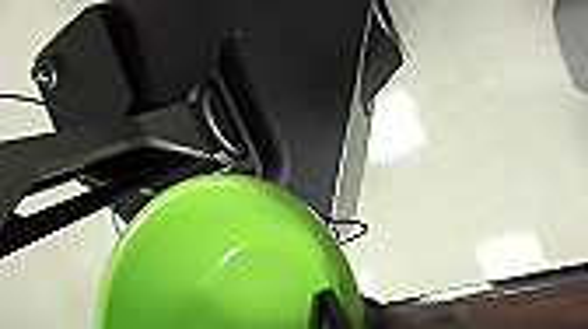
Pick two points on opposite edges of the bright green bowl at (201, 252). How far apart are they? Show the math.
Actual size: about 12.5 cm
Edges: (113, 252), (341, 252)
Apparent size = 341 - 113 = 228 px
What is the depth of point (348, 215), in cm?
53.2
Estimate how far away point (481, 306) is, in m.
0.762
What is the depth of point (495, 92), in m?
0.658
